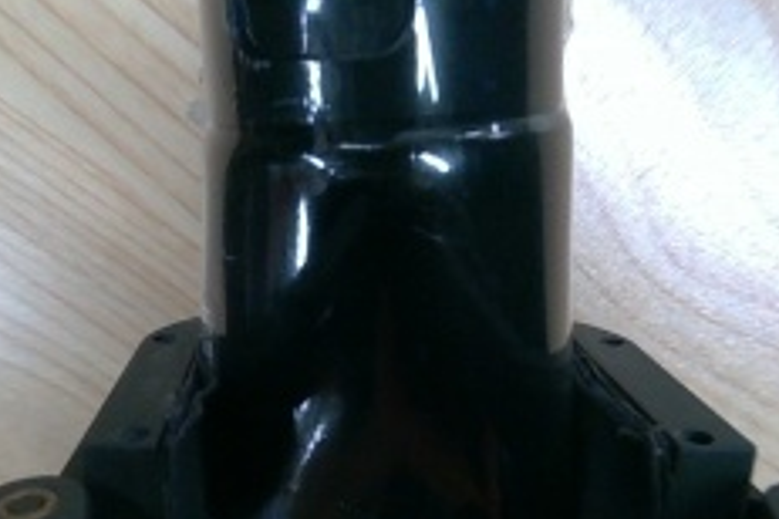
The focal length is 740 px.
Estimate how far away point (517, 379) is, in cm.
7.8
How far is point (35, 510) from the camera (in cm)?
6.9
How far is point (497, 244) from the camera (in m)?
0.074
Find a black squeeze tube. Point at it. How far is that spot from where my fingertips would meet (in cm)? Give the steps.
Where the fingertips would meet: at (377, 375), depth: about 11.2 cm
Black squeeze tube: at (382, 419), depth: about 7.7 cm
Ahead = object depth - fingertip depth = 7.7 - 11.2 = -3.5 cm
Right of the fingertips: about -0.2 cm
Down from the fingertips: about 0.3 cm
Total distance = sqrt(ahead^2 + right^2 + down^2) = sqrt((-3.5)^2 + (-0.2)^2 + 0.3^2) = 3.5 cm
